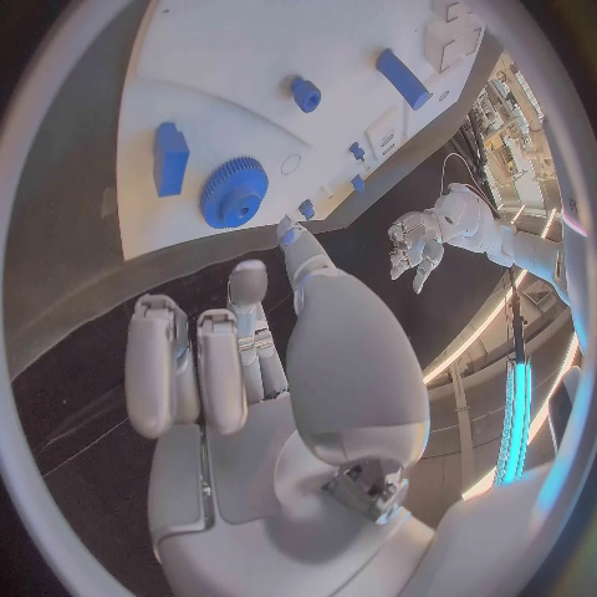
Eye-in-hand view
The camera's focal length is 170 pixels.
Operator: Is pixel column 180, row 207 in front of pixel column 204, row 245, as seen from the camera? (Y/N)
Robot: Y
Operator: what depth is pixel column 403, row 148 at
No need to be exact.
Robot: approx. 0.27 meters
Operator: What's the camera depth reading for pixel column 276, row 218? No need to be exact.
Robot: approx. 0.24 meters
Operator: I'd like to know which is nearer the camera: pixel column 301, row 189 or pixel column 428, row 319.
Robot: pixel column 301, row 189
